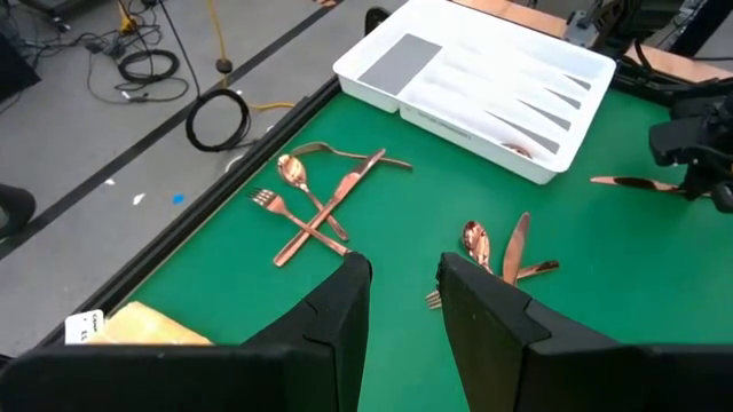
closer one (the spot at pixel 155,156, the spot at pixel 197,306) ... The spot at pixel 197,306
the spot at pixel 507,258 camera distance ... 46.7 cm
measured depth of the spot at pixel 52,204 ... 151.3 cm
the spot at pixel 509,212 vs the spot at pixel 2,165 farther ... The spot at pixel 2,165
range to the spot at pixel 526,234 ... 48.9 cm
